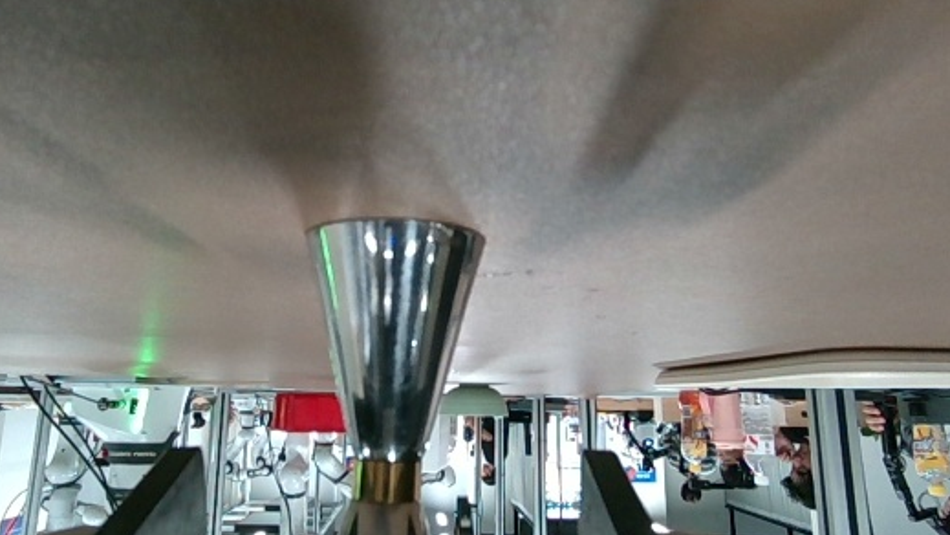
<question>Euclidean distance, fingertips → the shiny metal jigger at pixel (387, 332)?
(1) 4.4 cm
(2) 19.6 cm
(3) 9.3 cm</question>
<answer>1</answer>
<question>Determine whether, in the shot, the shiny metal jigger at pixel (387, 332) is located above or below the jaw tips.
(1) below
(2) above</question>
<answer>2</answer>
